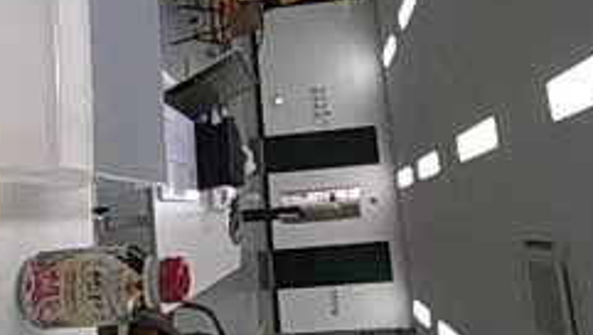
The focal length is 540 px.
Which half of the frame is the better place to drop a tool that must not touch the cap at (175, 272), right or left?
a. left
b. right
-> b. right
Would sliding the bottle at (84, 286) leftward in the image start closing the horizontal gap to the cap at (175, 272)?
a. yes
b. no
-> b. no
